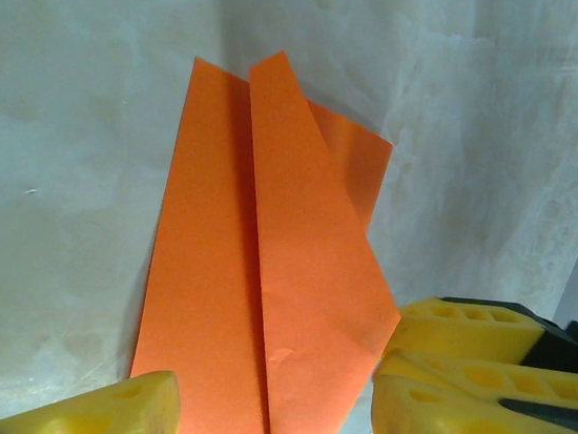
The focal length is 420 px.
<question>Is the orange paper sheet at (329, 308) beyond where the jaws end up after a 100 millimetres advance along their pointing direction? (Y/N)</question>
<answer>N</answer>
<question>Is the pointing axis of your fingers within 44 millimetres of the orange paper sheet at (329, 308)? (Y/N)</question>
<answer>Y</answer>
